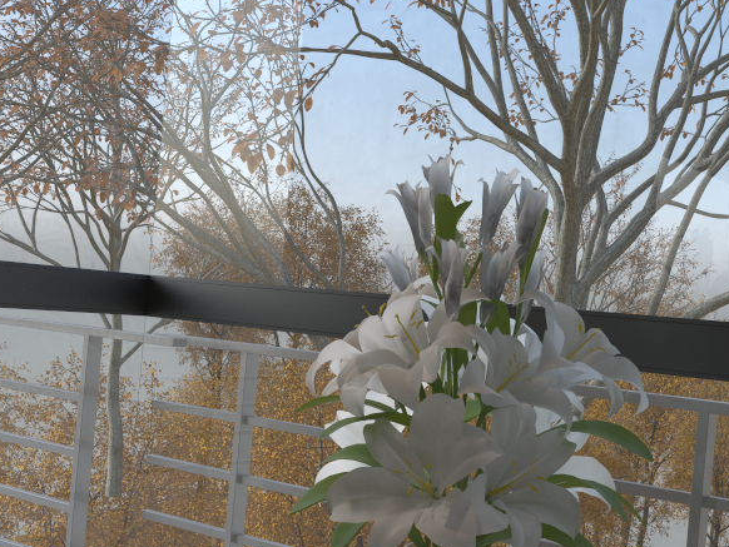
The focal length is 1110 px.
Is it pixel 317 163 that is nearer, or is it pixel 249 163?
pixel 317 163

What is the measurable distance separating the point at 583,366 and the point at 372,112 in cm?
331

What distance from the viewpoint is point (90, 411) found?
7.35 meters

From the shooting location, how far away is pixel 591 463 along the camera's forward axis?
1533 mm

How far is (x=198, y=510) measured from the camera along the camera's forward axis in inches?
1997

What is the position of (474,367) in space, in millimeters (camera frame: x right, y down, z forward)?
(129, 111, 1301)

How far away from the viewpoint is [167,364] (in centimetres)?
508

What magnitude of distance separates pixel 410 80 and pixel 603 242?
38.7 ft

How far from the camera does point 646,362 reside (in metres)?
1.80

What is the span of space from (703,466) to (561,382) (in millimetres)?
4204

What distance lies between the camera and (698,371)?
1.75 metres

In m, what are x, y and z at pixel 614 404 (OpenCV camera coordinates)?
(0.31, 0.16, 1.35)

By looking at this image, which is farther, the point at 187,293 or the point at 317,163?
the point at 317,163

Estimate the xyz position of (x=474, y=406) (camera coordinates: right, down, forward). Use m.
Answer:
(0.16, 0.20, 1.63)

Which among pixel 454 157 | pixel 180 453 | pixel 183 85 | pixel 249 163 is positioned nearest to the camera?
pixel 454 157

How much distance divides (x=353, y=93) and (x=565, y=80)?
0.97 meters

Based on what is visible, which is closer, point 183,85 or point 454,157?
point 454,157

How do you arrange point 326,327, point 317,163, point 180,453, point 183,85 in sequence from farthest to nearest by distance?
point 180,453
point 183,85
point 317,163
point 326,327

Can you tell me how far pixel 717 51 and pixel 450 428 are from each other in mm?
2879

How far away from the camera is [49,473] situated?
5510cm

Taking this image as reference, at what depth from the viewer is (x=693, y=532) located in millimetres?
5148

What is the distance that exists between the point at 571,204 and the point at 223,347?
291 inches

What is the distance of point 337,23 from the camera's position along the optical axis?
484 centimetres
